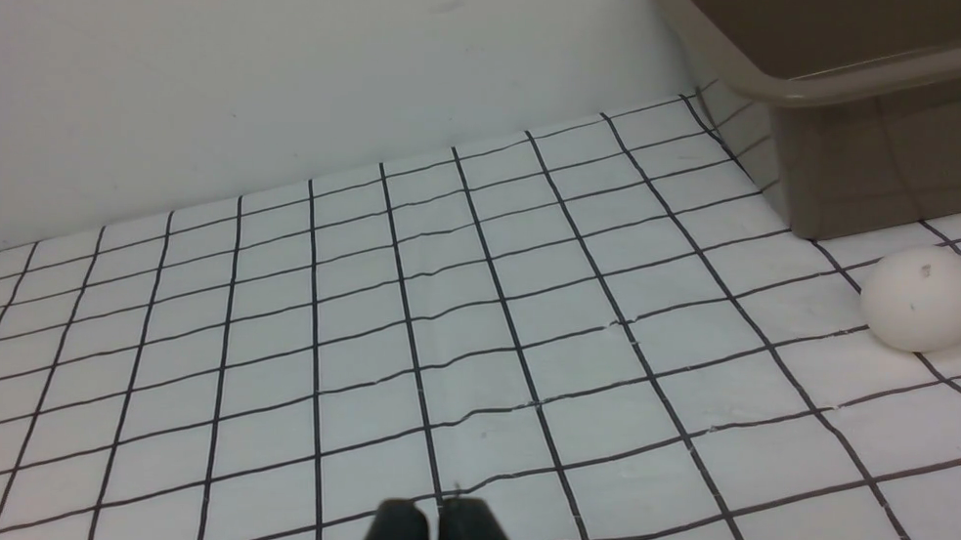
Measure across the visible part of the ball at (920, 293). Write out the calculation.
Real span ≈ 3.9 cm
Edge pixels: (912, 250), (932, 351)
Span in pixels = √((932 − 912)² + (351 − 250)²) = 103 px
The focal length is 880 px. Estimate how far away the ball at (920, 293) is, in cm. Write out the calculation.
Distance from the camera = focal length × real span / span in pixels = 880 × 3.9 / 103 = 33.3 cm
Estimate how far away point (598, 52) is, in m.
0.558
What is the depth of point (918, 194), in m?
0.398
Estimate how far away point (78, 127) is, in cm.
56.9
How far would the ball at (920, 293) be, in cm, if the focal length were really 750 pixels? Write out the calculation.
Distance from the camera = focal length × real span / span in pixels = 750 × 3.9 / 103 = 28.4 cm
